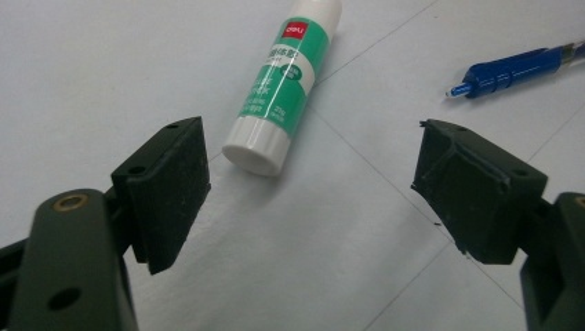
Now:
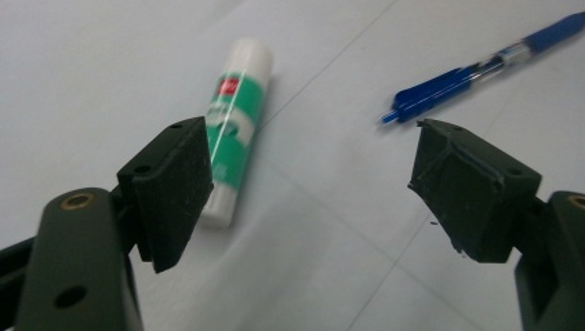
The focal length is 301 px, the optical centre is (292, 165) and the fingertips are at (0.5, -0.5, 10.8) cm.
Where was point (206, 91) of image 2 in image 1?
[263, 39]
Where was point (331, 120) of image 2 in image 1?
[395, 85]
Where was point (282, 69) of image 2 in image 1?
[346, 27]
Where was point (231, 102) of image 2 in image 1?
[297, 46]
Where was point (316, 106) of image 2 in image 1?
[380, 69]
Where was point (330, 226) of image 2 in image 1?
[382, 194]
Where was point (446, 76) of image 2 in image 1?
[530, 55]
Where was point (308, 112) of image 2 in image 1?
[370, 74]
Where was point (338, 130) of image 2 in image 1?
[402, 96]
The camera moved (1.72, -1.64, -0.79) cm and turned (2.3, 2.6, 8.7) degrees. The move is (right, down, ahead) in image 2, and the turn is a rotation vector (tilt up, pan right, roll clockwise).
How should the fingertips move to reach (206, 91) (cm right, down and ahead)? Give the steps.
In image 1: (263, 39)
Lens distortion: small
Without the rotation = (263, 39) rotated by (-2.3, -2.6, -8.7) degrees = (232, 59)
Disparity in y = 59 − 91 = -32 px
Pixels from centre = 59 − 165 = -106 px
Depth = (focal length × move down − pixels from centre × move ahead) / disparity = (301 × (-1.64) − (-106) × (-0.79)) / (-32) = (-493.64 − 83.74) / (-32) = -577.38 / (-32) = 18.0 cm
Right of the camera = (x − centre x) × depth / focal length = (206 − 292) × 18.0 / 301 = -5.1 cm
Down from the camera = (y − centre y) × depth / focal length = (91 − 165) × 18.0 / 301 = -4.4 cm
Offset = (right, down, depth) − fingertips = (-5.1, -4.4, 18.0) − (0.5, -0.5, 10.8) = (-5.6, -3.9, 7.2) cm
Would the fingertips close on that exact spot? no
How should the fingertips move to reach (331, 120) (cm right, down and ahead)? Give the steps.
In image 1: (395, 85)
Lens distortion: small
Without the rotation = (395, 85) rotated by (-2.3, -2.6, -8.7) degrees = (367, 86)
Disparity in x = 367 − 331 = 36 px
Pixels from centre = 367 − 292 = 75 px
Depth = (focal length × move right − pixels from centre × move ahead) / disparity = (301 × 1.72 − 75 × (-0.79)) / 36 = (517.72 − (-59.25)) / 36 = 576.97 / 36 = 16.0 cm
Right of the camera = (x − centre x) × depth / focal length = (331 − 292) × 16.0 / 301 = 2.1 cm
Down from the camera = (y − centre y) × depth / focal length = (120 − 165) × 16.0 / 301 = -2.4 cm
Offset = (right, down, depth) − fingertips = (2.1, -2.4, 16.0) − (0.5, -0.5, 10.8) = (1.6, -1.9, 5.2) cm
Would the fingertips close on that exact spot? no
